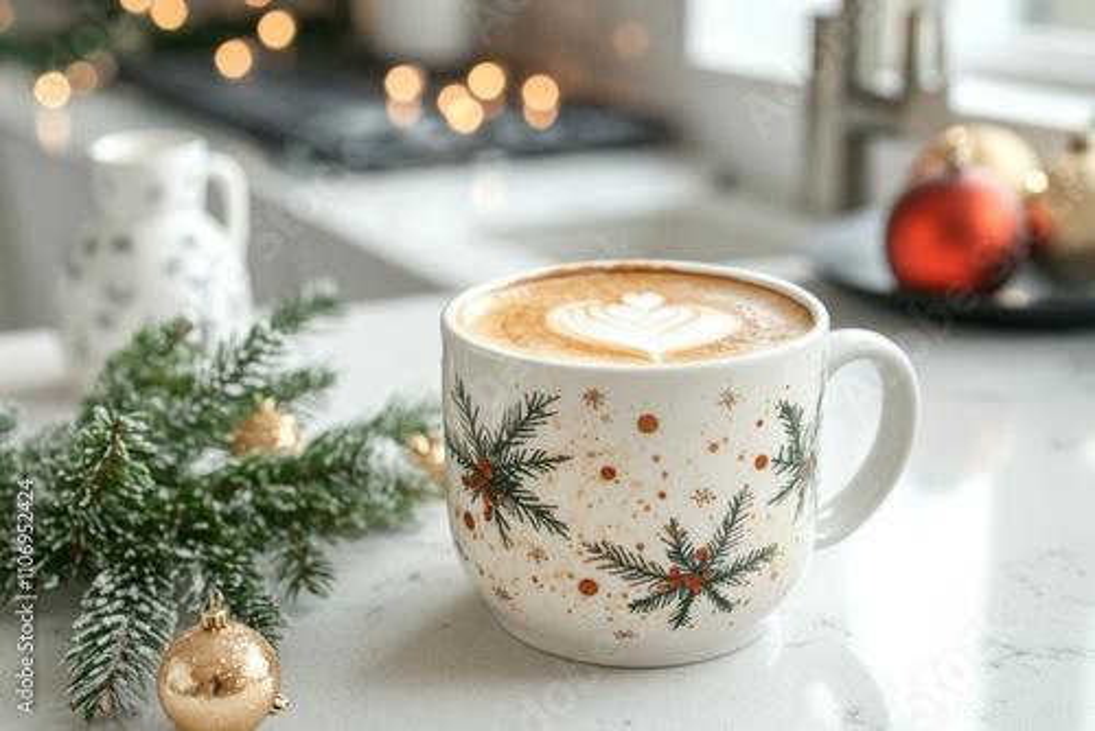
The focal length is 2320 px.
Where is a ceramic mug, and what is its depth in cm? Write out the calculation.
Position in the image: (649, 454)
Opposite edges: (447, 493), (916, 401)
Size in pixels = sqrt((916 - 447)^2 + (493 - 401)^2) = 478 px
Real size: about 14.9 cm
Depth = focal length * real size / size in pixels = 2320 * 14.9 / 478 = 72.3 cm
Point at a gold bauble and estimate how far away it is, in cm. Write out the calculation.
Position in the image: (984, 154)
Opposite edges: (927, 147), (1039, 160)
Size in pixels = sqrt((1039 - 927)^2 + (160 - 147)^2) = 113 px
Real size: about 5.6 cm
Depth = focal length * real size / size in pixels = 2320 * 5.6 / 113 = 115.0 cm
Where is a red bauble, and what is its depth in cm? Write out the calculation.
Position in the image: (955, 233)
Opposite edges: (890, 259), (1021, 206)
Size in pixels = sqrt((1021 - 890)^2 + (259 - 206)^2) = 141 px
Real size: about 6.6 cm
Depth = focal length * real size / size in pixels = 2320 * 6.6 / 141 = 108.6 cm
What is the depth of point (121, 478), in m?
0.756
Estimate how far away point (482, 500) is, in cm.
73.1
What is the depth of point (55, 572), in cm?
77.9
